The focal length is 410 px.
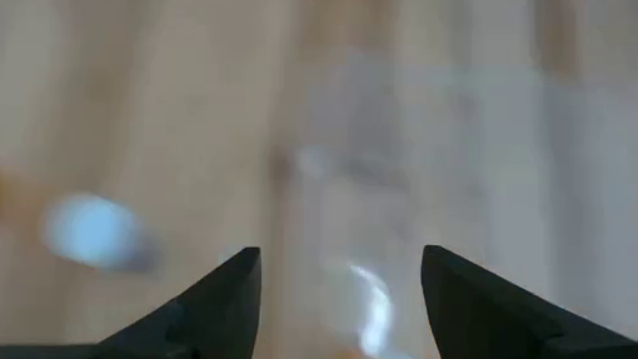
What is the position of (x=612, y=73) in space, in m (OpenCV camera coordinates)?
(0.211, -0.076, 0.311)

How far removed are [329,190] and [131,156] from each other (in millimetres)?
114

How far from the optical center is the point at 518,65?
0.975 feet

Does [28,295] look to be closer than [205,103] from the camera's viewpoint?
Yes

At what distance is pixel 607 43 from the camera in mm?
320

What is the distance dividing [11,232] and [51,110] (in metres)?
0.07

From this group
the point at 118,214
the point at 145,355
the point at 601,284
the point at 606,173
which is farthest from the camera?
the point at 606,173

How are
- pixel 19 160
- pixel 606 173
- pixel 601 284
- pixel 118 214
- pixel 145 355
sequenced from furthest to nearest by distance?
pixel 606 173 → pixel 601 284 → pixel 19 160 → pixel 118 214 → pixel 145 355

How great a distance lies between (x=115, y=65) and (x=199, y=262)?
13.2cm

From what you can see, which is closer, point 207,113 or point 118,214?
point 118,214

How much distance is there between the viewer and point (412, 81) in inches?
10.88

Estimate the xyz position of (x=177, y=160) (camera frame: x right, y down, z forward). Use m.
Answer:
(-0.081, -0.011, 0.228)

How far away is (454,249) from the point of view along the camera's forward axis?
0.792 ft

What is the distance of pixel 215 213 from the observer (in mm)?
222

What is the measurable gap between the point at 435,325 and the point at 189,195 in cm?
16.4

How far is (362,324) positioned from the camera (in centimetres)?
21.7

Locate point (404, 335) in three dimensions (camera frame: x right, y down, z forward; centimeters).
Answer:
(4.5, 8.4, 21.9)

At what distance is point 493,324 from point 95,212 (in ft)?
0.47

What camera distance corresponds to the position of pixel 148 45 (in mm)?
250

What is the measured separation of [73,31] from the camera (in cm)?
24.4

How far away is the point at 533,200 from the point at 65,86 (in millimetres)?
292

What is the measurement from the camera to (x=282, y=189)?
0.769 feet

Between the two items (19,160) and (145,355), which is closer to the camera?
(145,355)
